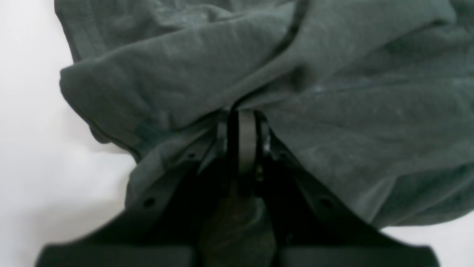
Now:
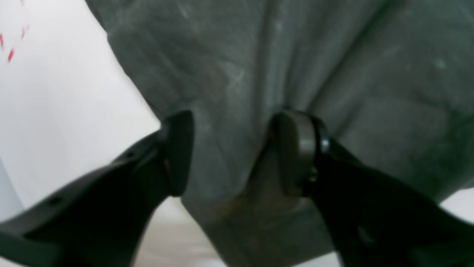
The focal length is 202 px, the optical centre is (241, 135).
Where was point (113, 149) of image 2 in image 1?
[38, 234]
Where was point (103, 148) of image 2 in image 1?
[25, 231]
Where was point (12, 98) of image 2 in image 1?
out of view
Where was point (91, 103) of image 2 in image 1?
[20, 173]
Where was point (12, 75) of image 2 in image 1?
out of view
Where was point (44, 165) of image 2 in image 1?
out of view
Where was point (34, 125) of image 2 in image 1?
out of view
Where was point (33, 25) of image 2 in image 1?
out of view
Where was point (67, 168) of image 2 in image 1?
out of view
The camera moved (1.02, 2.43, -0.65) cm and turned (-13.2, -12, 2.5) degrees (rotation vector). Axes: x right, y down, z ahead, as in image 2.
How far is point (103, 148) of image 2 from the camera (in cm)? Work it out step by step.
Match in image 1: (25, 231)
Lens distortion: too large to triangulate
Estimated depth: about 18.0 cm
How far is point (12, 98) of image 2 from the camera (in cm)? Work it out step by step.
Match in image 1: out of view, so can't triangulate
Estimated depth: about 22.2 cm
